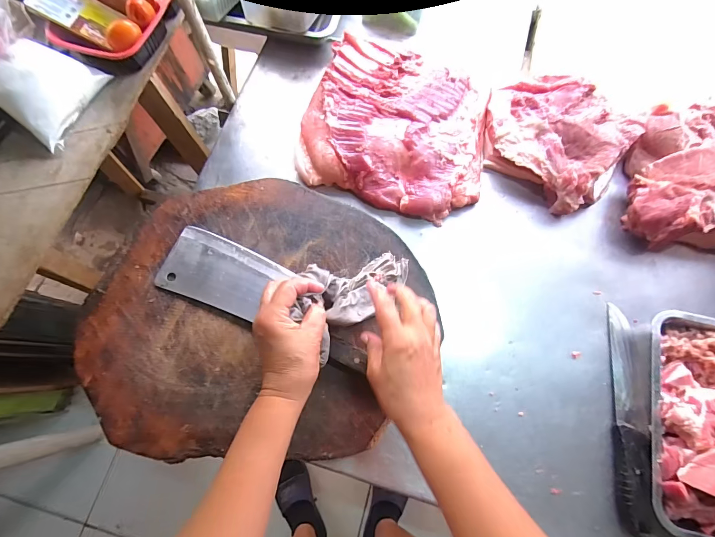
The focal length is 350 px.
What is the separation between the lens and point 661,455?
48.8cm

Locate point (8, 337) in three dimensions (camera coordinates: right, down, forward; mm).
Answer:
(-820, 163, 828)

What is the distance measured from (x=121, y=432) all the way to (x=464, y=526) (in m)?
0.396

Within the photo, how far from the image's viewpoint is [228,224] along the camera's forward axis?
0.509 m

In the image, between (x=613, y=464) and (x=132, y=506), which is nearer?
(x=613, y=464)

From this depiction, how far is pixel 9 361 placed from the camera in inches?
35.83

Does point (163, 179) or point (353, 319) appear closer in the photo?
point (353, 319)

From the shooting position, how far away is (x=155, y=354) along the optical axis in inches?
17.77

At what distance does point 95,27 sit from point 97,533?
52.15 inches

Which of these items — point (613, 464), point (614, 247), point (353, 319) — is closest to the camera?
point (353, 319)

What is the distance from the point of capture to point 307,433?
0.437 meters

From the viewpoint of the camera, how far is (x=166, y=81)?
1326 mm

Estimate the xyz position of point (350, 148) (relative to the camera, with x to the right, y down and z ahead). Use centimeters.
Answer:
(-1.2, -20.6, 60.5)

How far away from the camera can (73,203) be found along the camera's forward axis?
0.467 metres

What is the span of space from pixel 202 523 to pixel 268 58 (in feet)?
2.549

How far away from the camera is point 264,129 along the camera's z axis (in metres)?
0.673

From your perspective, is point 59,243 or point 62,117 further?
point 59,243

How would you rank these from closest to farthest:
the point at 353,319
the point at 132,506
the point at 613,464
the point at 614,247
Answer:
the point at 353,319 → the point at 613,464 → the point at 614,247 → the point at 132,506

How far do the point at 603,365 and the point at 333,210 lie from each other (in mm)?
487

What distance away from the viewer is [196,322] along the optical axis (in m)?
0.465

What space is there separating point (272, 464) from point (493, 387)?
1.224ft

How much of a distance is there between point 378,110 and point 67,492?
1459mm

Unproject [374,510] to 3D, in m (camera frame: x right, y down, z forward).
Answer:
(0.051, 0.731, 1.065)
